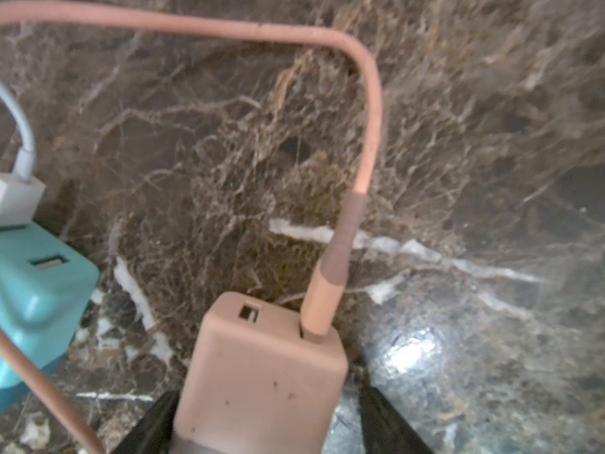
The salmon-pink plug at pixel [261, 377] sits 33 mm from the gripper's fingertips.
